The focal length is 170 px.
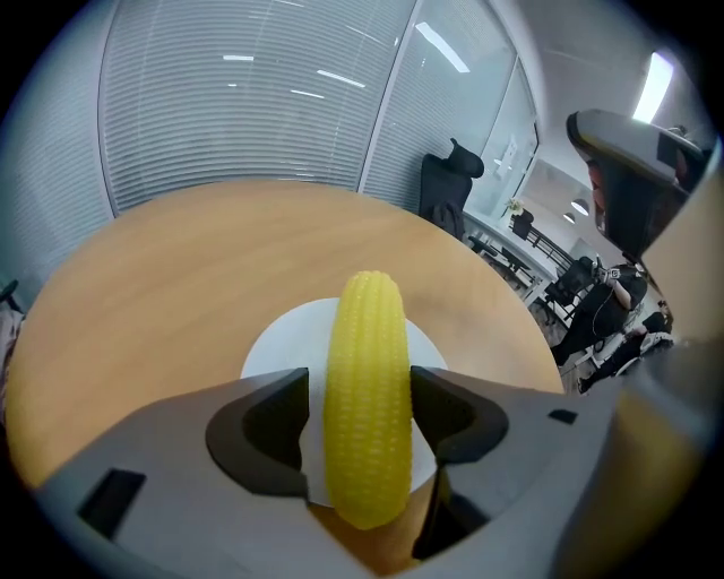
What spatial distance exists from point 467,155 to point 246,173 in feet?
3.896

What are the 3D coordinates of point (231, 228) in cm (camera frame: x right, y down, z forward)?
(-22.5, -10.1, 24.6)

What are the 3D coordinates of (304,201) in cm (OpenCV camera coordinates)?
(-15.2, -23.0, 41.9)

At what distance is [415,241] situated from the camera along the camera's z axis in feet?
1.271

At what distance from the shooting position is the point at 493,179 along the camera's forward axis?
142.3 centimetres

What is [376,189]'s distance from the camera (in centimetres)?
85.4

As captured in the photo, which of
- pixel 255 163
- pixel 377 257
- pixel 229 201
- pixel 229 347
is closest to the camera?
pixel 229 347

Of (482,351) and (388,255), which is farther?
(388,255)

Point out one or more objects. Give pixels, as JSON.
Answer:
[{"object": "corn cob", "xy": [368, 396]}]

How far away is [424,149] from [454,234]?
55.6 cm

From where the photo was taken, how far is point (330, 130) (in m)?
0.544

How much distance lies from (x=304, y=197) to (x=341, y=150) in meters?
0.388

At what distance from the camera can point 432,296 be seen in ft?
0.782

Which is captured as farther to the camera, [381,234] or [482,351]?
[381,234]

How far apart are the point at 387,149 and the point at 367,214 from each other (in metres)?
0.566

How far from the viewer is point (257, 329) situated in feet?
0.458

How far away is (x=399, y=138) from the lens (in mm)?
697

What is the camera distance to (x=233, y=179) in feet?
1.585
